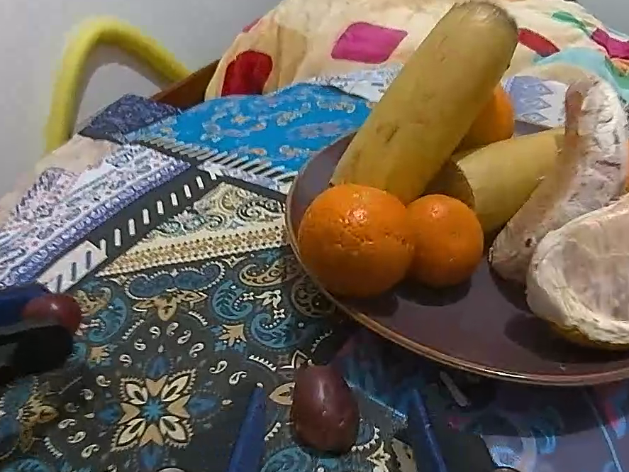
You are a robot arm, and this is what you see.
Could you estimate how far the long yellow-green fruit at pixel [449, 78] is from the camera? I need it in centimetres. 14.4 cm
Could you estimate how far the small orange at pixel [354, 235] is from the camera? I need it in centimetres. 12.7 cm
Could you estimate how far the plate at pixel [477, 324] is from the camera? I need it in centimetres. 14.6 cm
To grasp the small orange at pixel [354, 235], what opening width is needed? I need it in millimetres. 35 mm
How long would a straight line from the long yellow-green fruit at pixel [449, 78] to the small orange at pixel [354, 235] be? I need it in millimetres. 74 mm
